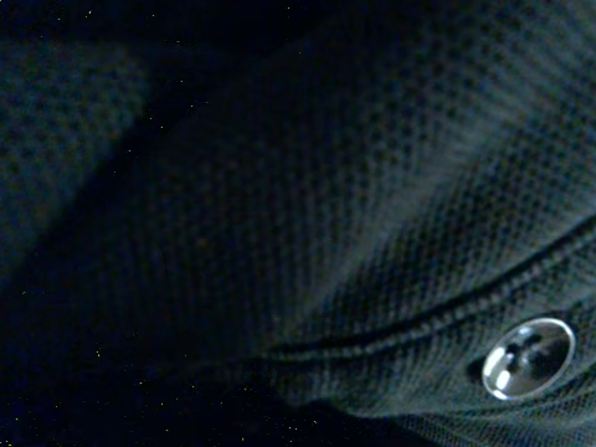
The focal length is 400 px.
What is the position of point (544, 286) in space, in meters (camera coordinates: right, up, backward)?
(0.042, -0.011, -0.067)

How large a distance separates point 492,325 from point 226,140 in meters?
0.054

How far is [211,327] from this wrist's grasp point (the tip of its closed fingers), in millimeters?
40

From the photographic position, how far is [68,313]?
0.212 feet

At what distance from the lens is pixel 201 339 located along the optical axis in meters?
0.065

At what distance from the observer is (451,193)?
63 millimetres

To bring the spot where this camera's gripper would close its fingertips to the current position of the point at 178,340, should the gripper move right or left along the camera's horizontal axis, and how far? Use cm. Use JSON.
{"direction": "left", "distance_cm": 2.4}

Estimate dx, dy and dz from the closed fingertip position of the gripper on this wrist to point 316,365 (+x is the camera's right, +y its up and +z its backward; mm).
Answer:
(-2, 11, 29)

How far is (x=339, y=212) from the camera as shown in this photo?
5.8 centimetres

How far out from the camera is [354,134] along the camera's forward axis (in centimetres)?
5.6

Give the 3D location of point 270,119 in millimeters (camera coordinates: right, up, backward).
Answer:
(-4, 15, -58)

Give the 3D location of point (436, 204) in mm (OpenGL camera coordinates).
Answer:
(22, 3, -63)

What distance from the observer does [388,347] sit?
2.62 inches

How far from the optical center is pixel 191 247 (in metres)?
0.060

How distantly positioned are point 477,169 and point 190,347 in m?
0.054

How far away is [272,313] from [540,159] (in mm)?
49

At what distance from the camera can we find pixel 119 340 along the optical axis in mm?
66

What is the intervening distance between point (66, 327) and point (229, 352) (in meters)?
0.026

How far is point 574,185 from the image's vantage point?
0.064 meters

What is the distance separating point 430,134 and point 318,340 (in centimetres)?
3.8

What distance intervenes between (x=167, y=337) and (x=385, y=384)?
3.7 centimetres
